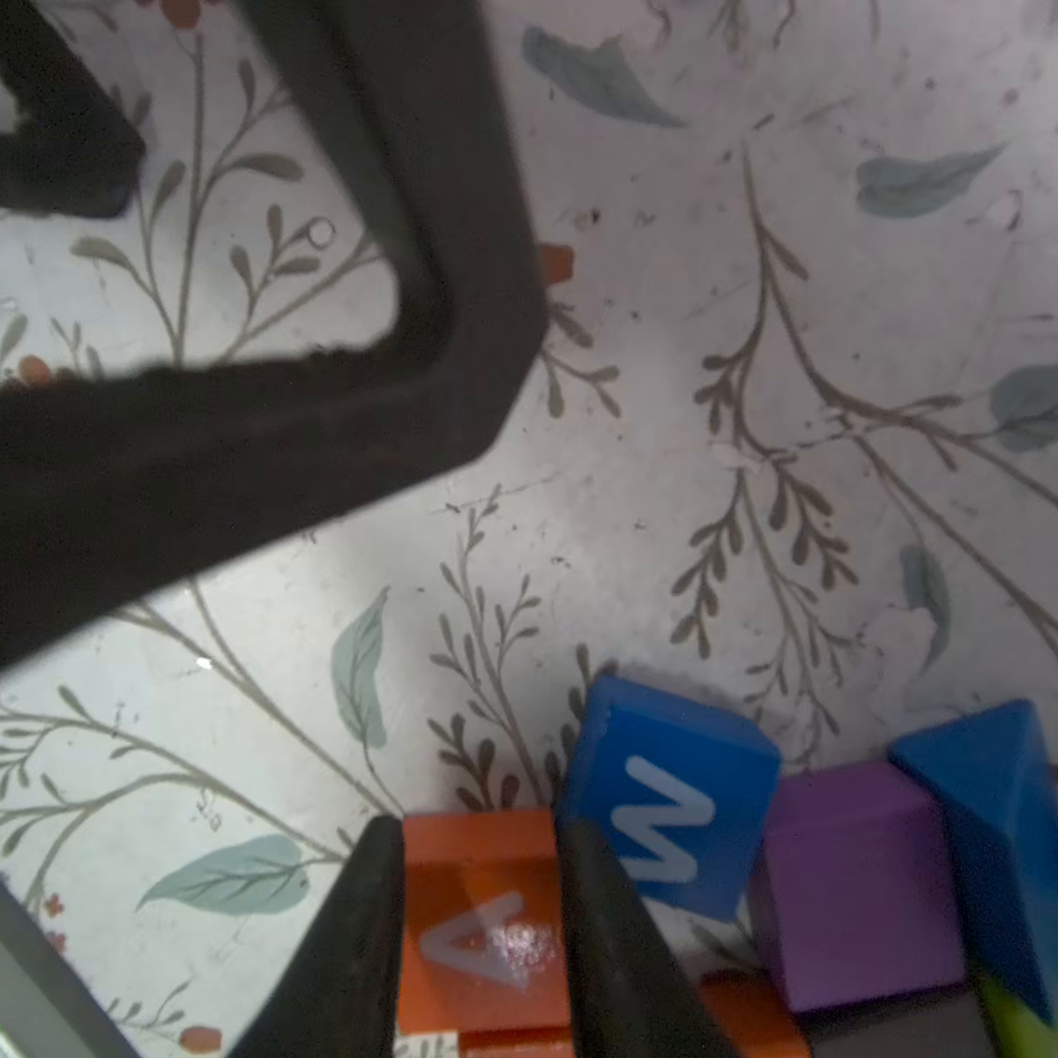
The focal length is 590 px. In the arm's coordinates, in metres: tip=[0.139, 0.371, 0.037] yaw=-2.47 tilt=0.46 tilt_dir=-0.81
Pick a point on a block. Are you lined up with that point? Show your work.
Block: at (481, 926)
Going straight down, the gripper lands at: (487, 837)
Error right in the image ≈ 0.000 m
Error up in the image ≈ -0.013 m
Image right, in the arm's axes = (cos(yaw), sin(yaw)) = (cos(-2.47), sin(-2.47)) = (-0.783, -0.622)
Image up, in the arm's axes = (-sin(yaw), cos(yaw)) = (0.622, -0.783)
Move = error right · image right + error up · image up = 0.000 · (-0.783, -0.622) + (-0.013) · (0.622, -0.783) = (-0.008, 0.010) m
Target = tip + move = (0.139, 0.371) + (-0.008, 0.010) = (0.131, 0.381) m
Length of the move = √((-0.008)² + 0.010²) = 0.013 m
Lined up (within 0.02 m)? 0.013 < 0.02, so yes
